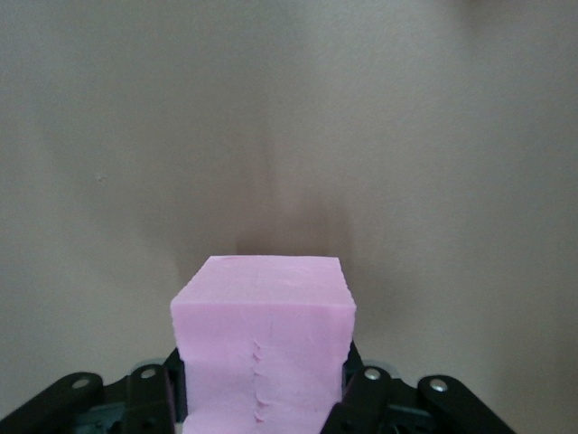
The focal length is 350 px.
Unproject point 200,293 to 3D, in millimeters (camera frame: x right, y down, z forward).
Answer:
(-34, 27, 129)

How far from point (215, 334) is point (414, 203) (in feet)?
0.373

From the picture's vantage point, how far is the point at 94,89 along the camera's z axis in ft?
0.554

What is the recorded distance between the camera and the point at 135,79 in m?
0.167

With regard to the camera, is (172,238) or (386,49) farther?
(172,238)

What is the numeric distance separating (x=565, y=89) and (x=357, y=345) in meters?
0.163

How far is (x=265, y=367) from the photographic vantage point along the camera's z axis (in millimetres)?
128

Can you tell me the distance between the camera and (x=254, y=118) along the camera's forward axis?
0.556 feet

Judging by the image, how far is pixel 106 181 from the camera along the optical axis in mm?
177

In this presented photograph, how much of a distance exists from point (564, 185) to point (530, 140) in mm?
29

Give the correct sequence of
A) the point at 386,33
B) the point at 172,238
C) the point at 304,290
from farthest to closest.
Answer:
1. the point at 172,238
2. the point at 386,33
3. the point at 304,290

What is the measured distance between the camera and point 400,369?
194mm

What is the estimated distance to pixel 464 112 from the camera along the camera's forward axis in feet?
0.548

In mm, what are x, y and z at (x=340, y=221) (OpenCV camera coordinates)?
(24, 1, 179)

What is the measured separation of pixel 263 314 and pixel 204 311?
0.021 m

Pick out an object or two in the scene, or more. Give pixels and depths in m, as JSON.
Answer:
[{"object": "pink block", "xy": [261, 349], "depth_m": 0.126}]

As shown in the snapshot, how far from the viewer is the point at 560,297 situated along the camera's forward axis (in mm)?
184

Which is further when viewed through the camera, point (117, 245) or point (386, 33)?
point (117, 245)
